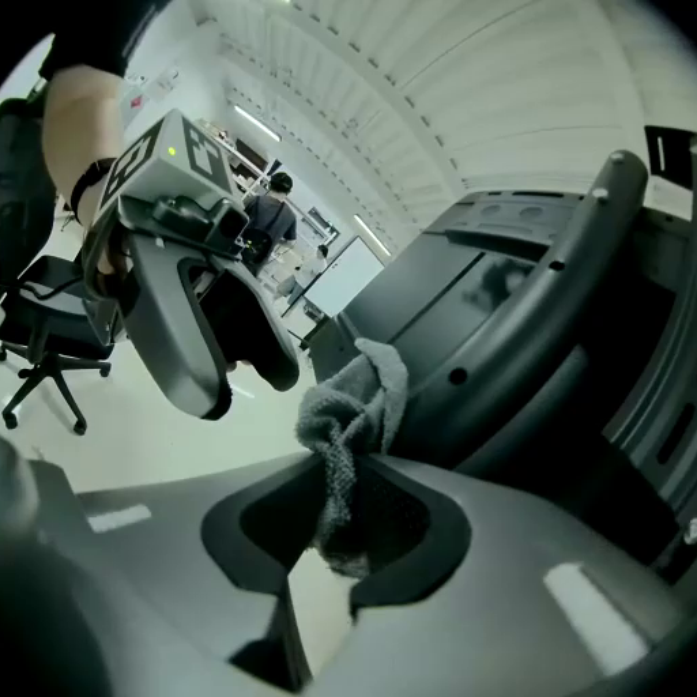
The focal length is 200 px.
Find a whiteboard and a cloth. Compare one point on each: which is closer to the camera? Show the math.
Whiteboard: pixel (355, 267), depth ≈ 221.4 cm
Cloth: pixel (351, 414), depth ≈ 10.9 cm
Compare the depths: 10.9 < 221.4
Answer: cloth
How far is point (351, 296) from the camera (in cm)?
237.9
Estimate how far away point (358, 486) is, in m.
0.094
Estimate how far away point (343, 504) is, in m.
0.091
